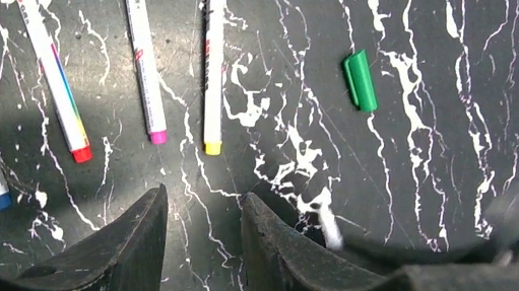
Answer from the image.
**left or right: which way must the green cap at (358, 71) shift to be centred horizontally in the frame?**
Left.

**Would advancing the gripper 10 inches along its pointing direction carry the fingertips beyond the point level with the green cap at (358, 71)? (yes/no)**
Yes.

